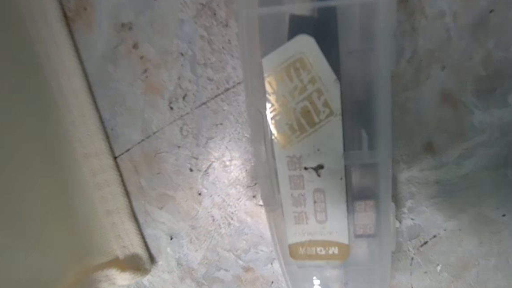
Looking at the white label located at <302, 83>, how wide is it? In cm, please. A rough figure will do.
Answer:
2cm
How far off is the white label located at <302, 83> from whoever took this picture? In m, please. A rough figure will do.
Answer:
0.09m
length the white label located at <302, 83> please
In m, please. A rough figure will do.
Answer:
0.07m
